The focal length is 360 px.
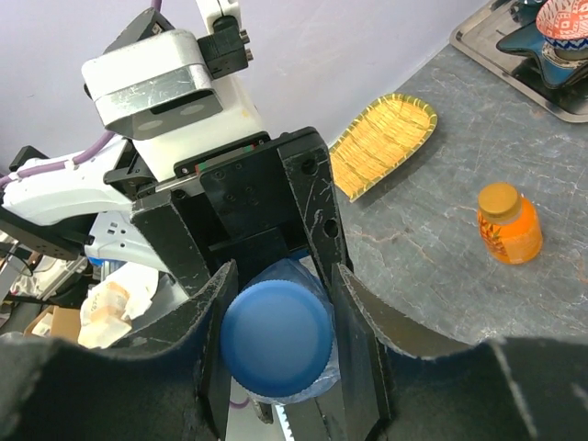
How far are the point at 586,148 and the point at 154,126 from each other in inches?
21.32

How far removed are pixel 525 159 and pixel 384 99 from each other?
0.28m

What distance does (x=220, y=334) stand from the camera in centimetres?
9.4

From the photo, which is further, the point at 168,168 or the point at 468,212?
the point at 468,212

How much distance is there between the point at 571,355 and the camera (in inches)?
1.30

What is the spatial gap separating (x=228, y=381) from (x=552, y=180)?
521 mm

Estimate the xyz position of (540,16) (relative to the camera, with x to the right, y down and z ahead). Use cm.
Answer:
(36.2, -29.8, 51.8)

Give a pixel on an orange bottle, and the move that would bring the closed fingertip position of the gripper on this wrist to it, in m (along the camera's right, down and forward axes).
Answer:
(508,225), offset (0.237, -0.016, 0.238)

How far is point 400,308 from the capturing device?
0.51 meters

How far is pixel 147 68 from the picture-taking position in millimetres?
124

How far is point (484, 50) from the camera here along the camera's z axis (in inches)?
24.94

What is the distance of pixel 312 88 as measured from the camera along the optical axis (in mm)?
742

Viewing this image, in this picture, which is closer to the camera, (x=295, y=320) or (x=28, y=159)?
(x=295, y=320)

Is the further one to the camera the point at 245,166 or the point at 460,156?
the point at 460,156

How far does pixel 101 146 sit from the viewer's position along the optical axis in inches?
13.04

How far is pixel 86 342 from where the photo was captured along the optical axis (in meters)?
0.80

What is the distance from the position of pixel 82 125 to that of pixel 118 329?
456 millimetres

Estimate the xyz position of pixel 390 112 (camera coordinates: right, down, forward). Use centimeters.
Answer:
(18.4, -20.5, 67.6)
